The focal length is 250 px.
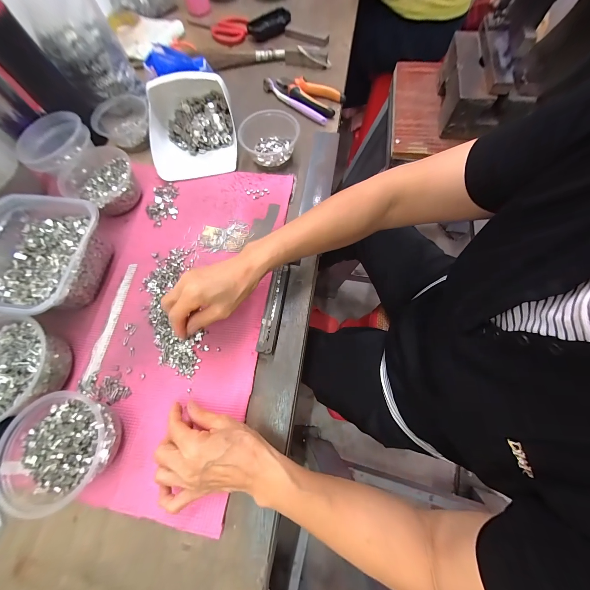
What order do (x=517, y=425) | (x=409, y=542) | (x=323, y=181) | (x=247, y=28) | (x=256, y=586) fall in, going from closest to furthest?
(x=517, y=425) → (x=409, y=542) → (x=256, y=586) → (x=323, y=181) → (x=247, y=28)

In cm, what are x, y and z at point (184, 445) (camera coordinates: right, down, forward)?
(-11.4, 15.5, 25.5)

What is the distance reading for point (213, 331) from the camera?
36.1cm

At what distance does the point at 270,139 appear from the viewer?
0.476 meters

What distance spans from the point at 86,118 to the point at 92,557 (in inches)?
26.07

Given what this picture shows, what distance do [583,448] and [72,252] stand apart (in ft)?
1.838

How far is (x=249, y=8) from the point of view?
2.394ft

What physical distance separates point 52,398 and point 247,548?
28.2 cm

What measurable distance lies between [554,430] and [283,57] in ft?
2.601

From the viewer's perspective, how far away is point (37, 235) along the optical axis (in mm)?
392

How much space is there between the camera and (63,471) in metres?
0.277

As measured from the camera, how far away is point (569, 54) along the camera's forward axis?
41.2 cm

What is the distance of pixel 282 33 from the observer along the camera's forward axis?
613mm

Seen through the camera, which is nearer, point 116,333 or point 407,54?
point 116,333

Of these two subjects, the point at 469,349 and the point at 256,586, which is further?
the point at 256,586

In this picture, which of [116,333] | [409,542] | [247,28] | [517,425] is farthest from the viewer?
[247,28]

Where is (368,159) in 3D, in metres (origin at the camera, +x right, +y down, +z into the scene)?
(0.253, -0.471, 0.858)

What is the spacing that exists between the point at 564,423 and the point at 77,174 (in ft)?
2.310

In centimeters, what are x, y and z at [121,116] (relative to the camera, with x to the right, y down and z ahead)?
(-37.1, -38.2, 53.0)

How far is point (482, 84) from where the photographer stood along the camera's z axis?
454 mm

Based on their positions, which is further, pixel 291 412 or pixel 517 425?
pixel 291 412

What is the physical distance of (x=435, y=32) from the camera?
37.22 inches

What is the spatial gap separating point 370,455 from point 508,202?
0.964 m
